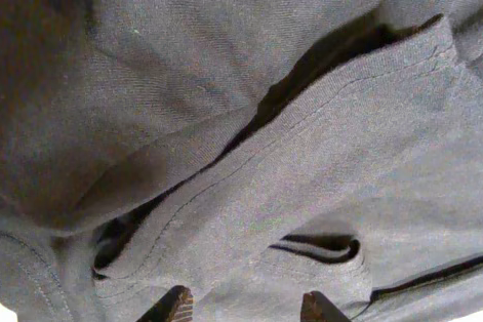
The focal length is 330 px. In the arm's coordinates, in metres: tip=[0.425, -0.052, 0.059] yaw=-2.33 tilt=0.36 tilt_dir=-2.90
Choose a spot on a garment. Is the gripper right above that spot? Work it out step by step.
Garment: at (258, 152)
Going straight down, the gripper lands at: (202, 176)
Offset right in the picture ≈ 0.026 m
Offset up in the picture ≈ 0.008 m
Picture right, in the arm's axes = (cos(yaw), sin(yaw)) = (cos(-2.33), sin(-2.33)) = (-0.688, -0.725)
Picture up, in the arm's axes = (-sin(yaw), cos(yaw)) = (0.725, -0.688)
Move = offset right * picture right + offset up * picture up = 0.026 * (-0.688, -0.725) + 0.008 * (0.725, -0.688) = (-0.012, -0.024) m
New position = tip + move = (0.425, -0.052) + (-0.012, -0.024) = (0.413, -0.076) m
Distance to move = sqrt((-0.012)^2 + (-0.024)^2) = 0.027 m
Lined up (within 0.02 m)? 0.027 >= 0.02, so no
